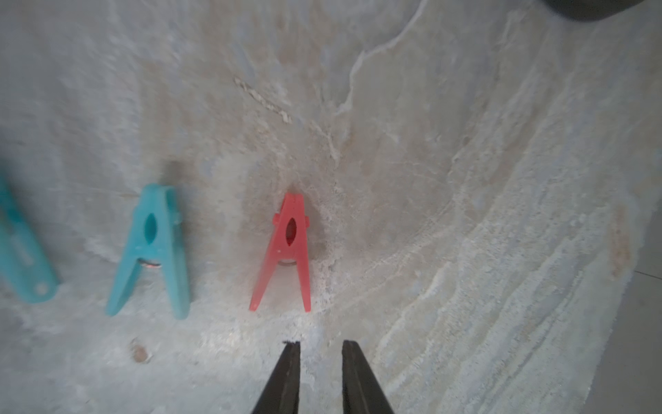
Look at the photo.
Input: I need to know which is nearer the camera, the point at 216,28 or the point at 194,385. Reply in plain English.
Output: I'd say the point at 216,28.
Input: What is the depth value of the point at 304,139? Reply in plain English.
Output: It's about 10.9 centimetres away.
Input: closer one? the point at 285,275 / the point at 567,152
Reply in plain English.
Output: the point at 285,275
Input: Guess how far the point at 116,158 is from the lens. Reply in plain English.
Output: Estimated at 9.5 centimetres.
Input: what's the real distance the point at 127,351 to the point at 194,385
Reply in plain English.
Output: They're about 3.7 centimetres apart.
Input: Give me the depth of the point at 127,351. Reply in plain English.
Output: Estimated at 11.3 centimetres.
